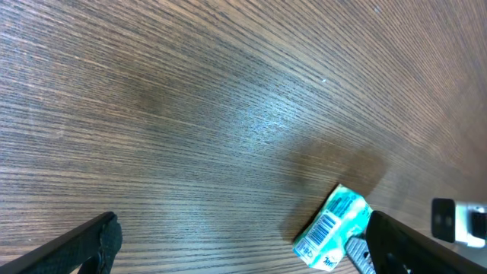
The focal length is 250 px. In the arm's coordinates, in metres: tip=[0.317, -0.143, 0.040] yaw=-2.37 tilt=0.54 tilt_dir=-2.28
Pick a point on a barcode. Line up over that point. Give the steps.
Barcode: at (326, 227)
Where the gripper would land: (191, 163)
Gap right in the image ~ 0.106 m
Gap up in the image ~ -0.085 m
Image right, in the arm's axes = (cos(yaw), sin(yaw)) = (cos(-2.37), sin(-2.37)) = (-0.717, -0.697)
Image up, in the arm's axes = (-sin(yaw), cos(yaw)) = (0.697, -0.717)
Move = gap right * image right + gap up * image up = 0.106 * (-0.717, -0.697) + (-0.085) * (0.697, -0.717) = (-0.135, -0.013) m
Goal = tip + move = (0.317, -0.143) + (-0.135, -0.013) = (0.182, -0.156) m
Distance to move = sqrt((-0.135)**2 + (-0.013)**2) = 0.136 m
Already lined up (within 0.02 m)? 0.136 >= 0.02, so no
